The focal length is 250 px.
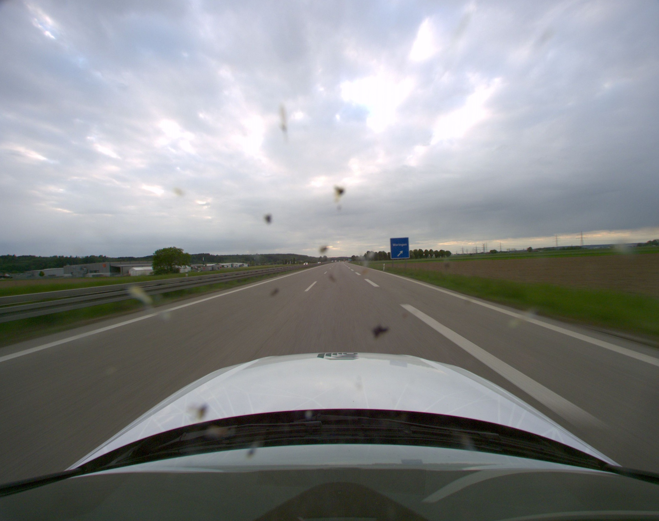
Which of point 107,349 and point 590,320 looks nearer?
point 107,349

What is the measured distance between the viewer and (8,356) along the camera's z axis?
14.0ft

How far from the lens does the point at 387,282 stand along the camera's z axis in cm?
1697

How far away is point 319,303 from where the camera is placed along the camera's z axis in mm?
8950

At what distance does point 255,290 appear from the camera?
1369 centimetres

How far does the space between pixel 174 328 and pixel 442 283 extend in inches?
521

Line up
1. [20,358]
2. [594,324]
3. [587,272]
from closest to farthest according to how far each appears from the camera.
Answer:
[20,358] < [594,324] < [587,272]

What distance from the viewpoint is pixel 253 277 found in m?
21.6

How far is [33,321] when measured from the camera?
6.22m

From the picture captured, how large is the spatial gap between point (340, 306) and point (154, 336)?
16.4 ft

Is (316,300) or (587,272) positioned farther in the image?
(587,272)

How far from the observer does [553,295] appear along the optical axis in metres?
7.19

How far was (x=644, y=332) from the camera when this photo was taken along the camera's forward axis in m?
4.81

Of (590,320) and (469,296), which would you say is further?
(469,296)

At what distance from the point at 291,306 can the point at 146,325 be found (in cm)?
397

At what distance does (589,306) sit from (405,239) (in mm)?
31214

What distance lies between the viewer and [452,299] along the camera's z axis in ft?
30.5

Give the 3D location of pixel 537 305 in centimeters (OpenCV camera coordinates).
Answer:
(619, 139, 751)

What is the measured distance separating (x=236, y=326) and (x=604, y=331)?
8.02m

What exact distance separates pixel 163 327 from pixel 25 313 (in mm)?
3544

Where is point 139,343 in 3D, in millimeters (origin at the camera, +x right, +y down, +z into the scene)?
(-3795, 1629, 4822)

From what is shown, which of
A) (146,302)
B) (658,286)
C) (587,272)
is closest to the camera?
(146,302)

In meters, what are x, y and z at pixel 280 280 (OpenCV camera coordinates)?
(-4.53, 1.78, 20.97)
